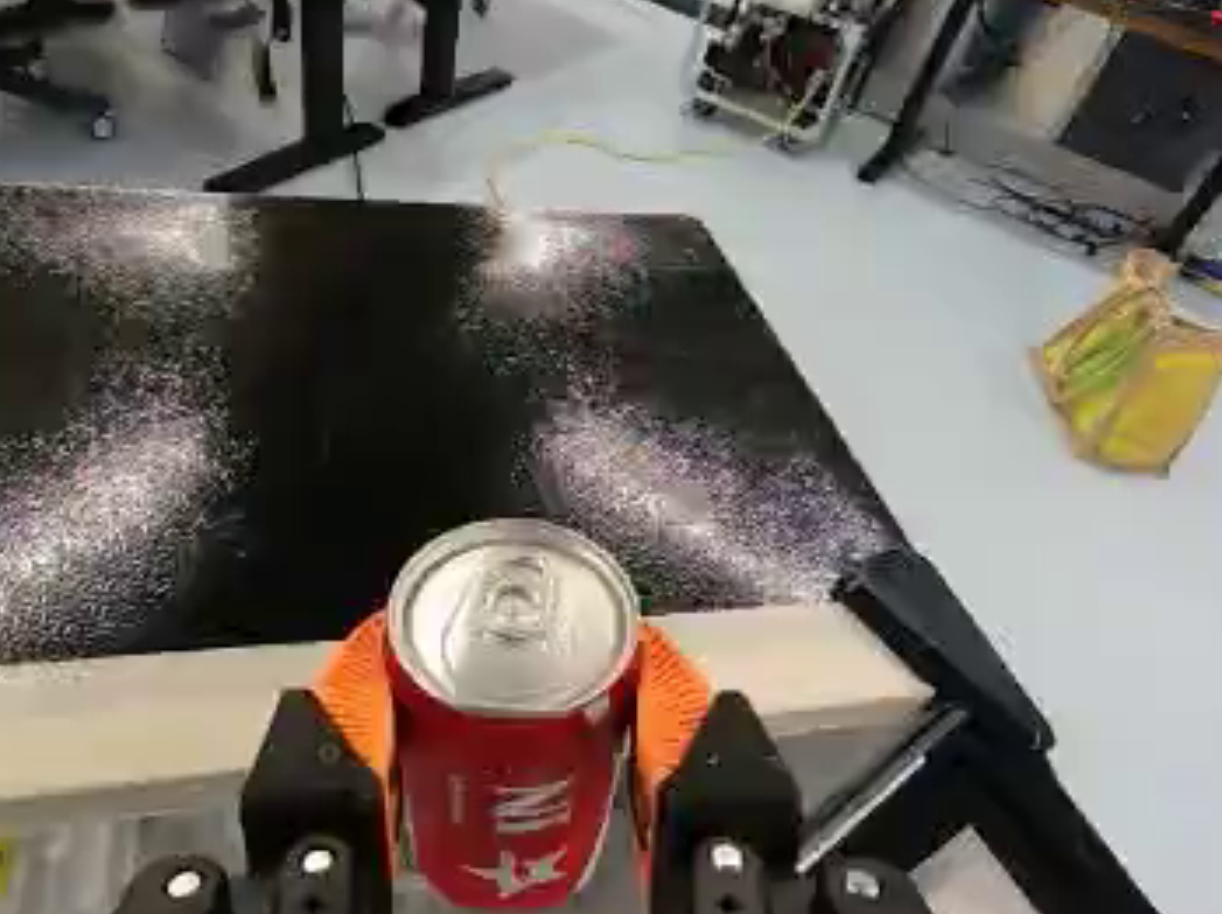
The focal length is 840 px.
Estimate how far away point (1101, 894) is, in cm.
30.6
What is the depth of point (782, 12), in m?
2.550
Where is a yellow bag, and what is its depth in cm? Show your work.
Position in the image: (1132, 372)
Edges: (1084, 317), (1195, 428)
Apparent size = √((1195 - 1084)² + (428 - 317)²) = 157 px
True size ≈ 36.9 cm
Distance from the camera = focal length × true size / apparent size = 840 × 36.9 / 157 = 197.4 cm
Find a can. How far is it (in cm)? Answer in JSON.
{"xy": [509, 611], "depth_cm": 18.6}
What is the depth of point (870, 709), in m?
0.345
